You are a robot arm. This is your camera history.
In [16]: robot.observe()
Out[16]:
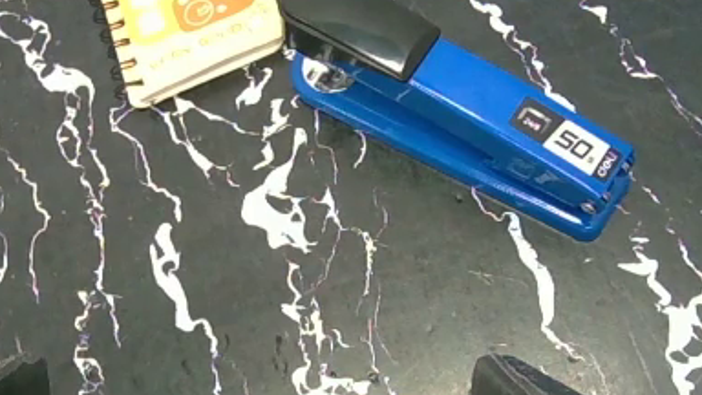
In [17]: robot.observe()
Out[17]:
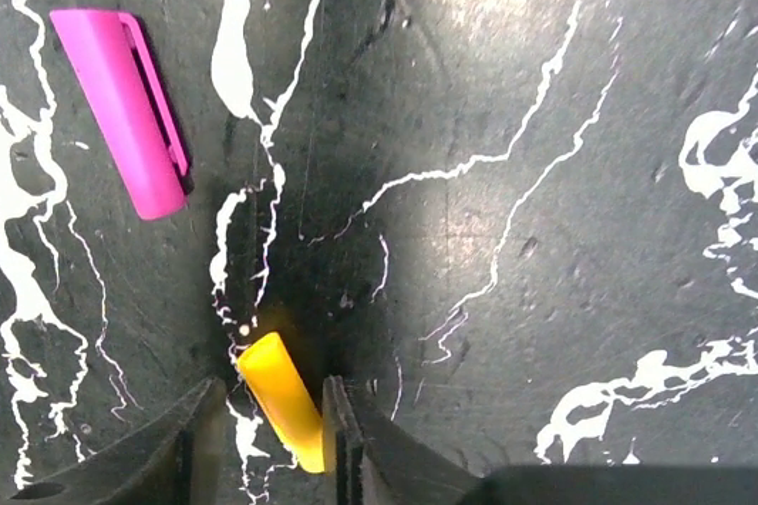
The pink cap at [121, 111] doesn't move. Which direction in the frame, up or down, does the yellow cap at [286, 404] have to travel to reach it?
up
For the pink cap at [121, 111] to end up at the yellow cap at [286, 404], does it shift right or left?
right
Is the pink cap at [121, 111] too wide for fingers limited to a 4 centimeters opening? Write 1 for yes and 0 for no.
0
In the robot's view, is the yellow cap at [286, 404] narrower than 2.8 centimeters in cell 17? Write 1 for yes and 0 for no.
1
